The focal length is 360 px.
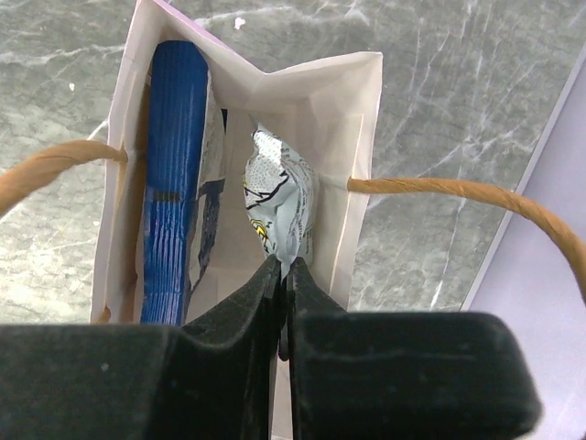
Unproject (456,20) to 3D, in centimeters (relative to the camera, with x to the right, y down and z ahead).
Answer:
(15.2, -19.1, 34.7)

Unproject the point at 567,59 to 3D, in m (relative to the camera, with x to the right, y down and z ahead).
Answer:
(0.293, -0.173, 0.390)

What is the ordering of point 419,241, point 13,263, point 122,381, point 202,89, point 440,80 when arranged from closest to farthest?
point 122,381 → point 202,89 → point 13,263 → point 440,80 → point 419,241

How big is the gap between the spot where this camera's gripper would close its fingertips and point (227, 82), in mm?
89

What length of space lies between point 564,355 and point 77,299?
0.458 metres

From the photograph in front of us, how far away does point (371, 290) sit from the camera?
1.245 feet

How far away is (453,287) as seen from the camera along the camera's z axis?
40.8 cm

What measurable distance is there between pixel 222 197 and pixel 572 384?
0.369 metres

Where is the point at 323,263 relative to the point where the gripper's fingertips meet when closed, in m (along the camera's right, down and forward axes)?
(0.013, 0.003, 0.006)

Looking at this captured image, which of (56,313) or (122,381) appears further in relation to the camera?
(56,313)

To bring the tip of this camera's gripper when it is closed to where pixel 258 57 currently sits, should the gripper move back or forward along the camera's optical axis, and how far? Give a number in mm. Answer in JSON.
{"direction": "forward", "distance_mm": 156}

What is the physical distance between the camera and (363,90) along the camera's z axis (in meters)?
0.139

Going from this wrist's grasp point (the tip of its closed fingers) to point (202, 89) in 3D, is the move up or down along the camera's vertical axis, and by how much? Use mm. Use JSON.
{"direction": "up", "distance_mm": 66}

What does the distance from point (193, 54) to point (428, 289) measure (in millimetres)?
351

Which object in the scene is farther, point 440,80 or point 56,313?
point 440,80

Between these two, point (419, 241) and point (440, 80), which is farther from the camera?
point (419, 241)

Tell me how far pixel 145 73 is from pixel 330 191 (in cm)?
8.7

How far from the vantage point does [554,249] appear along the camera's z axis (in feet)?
1.291

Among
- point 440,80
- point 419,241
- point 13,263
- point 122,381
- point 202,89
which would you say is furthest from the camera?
point 419,241

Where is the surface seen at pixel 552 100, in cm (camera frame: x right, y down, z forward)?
(28.0, -13.0, 39.5)

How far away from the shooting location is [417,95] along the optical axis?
1.152 ft

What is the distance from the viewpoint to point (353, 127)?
0.481 feet

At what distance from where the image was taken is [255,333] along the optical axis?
74mm

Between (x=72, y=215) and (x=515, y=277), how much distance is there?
1.524ft

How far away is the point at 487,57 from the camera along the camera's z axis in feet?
1.193

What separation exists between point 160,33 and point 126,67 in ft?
0.060

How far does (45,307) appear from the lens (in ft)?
0.984
